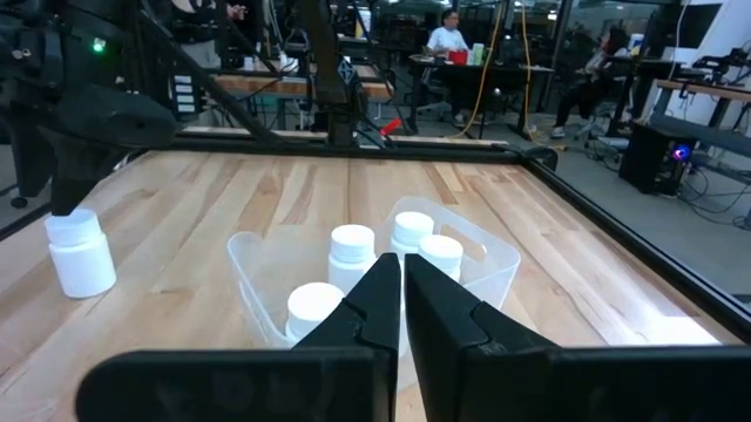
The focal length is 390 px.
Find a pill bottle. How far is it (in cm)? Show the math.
Pixel: (79, 247)
Edge pixels: (69, 214), (92, 296)
Size in pixels = √((92 − 69)² + (296 − 214)²) = 85 px
Real size ≈ 7.6 cm
Distance from the camera = focal length × real size / size in pixels = 390 × 7.6 / 85 = 34.9 cm
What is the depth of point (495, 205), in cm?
58.9
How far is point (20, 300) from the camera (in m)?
0.33
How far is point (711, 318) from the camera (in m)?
0.37
